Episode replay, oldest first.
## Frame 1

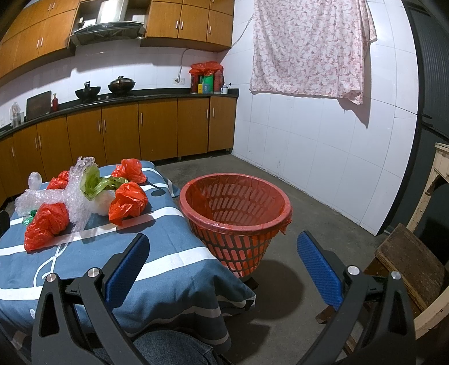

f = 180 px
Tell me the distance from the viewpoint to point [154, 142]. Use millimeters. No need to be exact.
1673 millimeters.
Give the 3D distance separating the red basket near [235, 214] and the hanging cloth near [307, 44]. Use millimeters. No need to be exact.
1457 millimeters.
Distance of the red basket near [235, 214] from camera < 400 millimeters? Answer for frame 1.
No.
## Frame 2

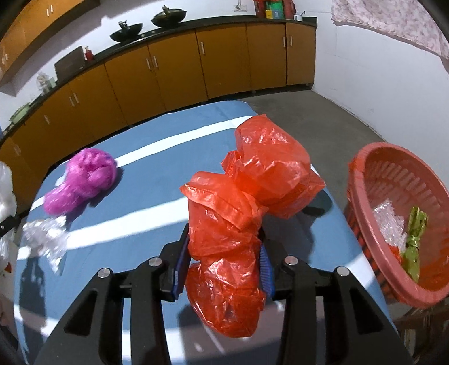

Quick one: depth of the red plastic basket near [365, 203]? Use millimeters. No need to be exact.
145 millimeters.
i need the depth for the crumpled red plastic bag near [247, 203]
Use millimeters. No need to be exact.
91 millimeters.
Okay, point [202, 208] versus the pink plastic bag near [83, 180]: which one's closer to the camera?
Point [202, 208].
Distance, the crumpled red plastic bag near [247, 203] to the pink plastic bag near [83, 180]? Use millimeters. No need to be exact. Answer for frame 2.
224 millimeters.
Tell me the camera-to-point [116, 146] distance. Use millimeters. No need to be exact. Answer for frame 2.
291 millimeters.
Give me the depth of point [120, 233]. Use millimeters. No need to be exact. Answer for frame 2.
163 millimeters.
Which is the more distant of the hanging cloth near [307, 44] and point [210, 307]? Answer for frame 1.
The hanging cloth near [307, 44].
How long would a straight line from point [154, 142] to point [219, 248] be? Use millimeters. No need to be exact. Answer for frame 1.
1579 millimeters.
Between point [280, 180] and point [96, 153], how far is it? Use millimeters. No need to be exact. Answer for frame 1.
1820 millimeters.
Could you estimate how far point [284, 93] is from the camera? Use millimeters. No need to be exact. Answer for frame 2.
1523 millimeters.
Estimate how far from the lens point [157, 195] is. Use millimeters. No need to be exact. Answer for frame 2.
193 millimeters.
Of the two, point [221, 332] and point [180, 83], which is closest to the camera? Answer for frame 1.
Point [221, 332].
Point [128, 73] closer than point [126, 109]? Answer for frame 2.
Yes.
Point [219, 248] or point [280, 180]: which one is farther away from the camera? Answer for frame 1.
Point [280, 180].
